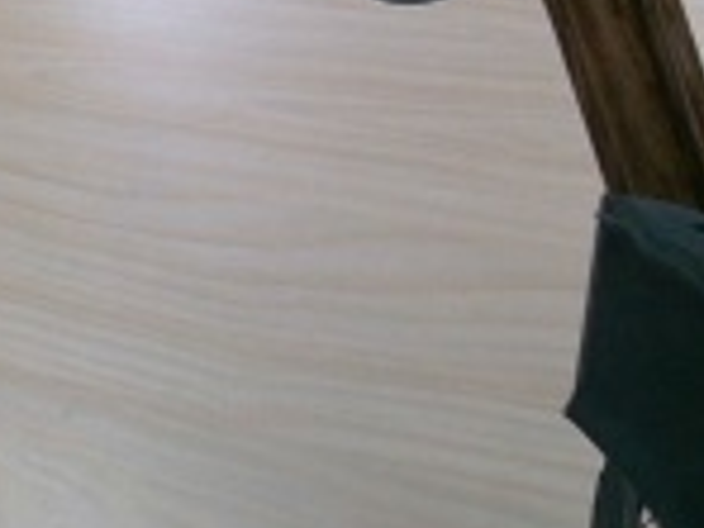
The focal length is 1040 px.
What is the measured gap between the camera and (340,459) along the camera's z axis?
0.298m

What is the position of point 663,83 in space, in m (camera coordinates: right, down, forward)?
(0.045, -0.027, 0.162)

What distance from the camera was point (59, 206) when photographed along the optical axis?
0.365 metres

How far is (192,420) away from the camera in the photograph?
307 millimetres

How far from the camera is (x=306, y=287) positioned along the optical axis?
336 mm

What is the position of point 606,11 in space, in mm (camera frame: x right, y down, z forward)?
(34, -34, 146)

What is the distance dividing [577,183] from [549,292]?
0.046m

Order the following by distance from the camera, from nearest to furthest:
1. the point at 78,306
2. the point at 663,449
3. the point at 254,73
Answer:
the point at 663,449
the point at 78,306
the point at 254,73

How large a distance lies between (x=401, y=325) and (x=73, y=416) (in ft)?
0.341

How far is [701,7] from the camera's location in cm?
40.3

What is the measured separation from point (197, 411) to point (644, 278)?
0.761 feet

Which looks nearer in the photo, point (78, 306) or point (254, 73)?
point (78, 306)

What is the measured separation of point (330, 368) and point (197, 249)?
2.60 inches

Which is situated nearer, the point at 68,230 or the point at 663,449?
the point at 663,449

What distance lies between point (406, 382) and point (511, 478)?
40 mm

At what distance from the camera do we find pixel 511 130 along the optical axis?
372mm

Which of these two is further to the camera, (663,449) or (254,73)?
(254,73)

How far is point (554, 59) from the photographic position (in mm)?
391

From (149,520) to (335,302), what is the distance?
8.9cm

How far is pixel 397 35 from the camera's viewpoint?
41.0 centimetres

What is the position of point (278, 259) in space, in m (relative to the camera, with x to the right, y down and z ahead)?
(-0.026, -0.002, 0.344)

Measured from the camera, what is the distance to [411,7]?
0.420 metres

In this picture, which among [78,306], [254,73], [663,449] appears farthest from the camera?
[254,73]
